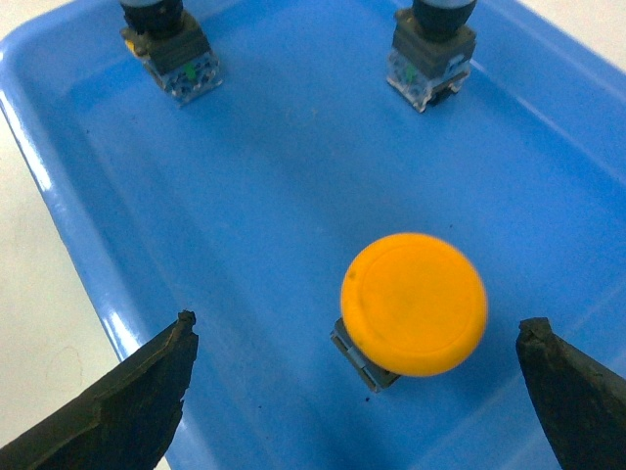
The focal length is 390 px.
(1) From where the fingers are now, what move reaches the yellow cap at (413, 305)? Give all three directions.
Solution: 1.5 cm right; 0.8 cm up; 0.2 cm forward
